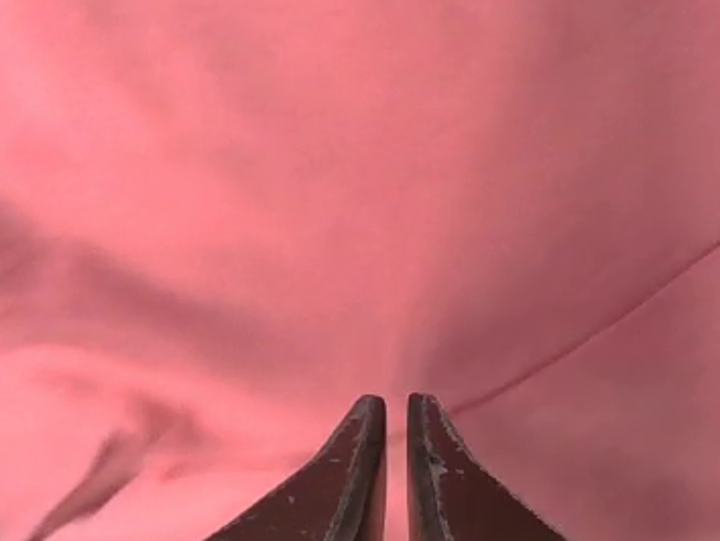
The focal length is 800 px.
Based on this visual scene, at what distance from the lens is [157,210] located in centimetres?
18.5

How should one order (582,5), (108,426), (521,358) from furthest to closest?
(108,426)
(521,358)
(582,5)

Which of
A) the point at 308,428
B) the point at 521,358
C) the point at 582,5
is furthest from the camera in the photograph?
the point at 308,428

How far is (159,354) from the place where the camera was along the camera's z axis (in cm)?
19.8

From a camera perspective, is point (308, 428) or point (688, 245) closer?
point (688, 245)

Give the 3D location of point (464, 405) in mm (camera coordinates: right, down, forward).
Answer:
(21, 27, 160)

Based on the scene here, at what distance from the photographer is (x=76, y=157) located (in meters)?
0.196

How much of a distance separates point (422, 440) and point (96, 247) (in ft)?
0.370

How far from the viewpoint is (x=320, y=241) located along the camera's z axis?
0.166 m

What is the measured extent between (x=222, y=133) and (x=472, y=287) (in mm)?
62

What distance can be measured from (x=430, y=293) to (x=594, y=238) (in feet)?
0.116

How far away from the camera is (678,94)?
0.122 m

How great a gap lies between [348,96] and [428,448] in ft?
0.231

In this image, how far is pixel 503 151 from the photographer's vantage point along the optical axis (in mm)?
139

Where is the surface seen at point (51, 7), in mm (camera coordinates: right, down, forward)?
(-70, -60, 190)

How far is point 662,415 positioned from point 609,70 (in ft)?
0.203

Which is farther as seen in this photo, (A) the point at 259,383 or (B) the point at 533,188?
(A) the point at 259,383

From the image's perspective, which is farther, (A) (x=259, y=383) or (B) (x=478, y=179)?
(A) (x=259, y=383)

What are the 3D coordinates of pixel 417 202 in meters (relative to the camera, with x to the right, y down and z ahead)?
(0.011, -0.013, 0.151)

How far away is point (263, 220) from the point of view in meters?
0.170

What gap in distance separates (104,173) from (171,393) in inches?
2.17

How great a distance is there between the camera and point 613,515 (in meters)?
0.149

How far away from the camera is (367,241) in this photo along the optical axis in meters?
0.160
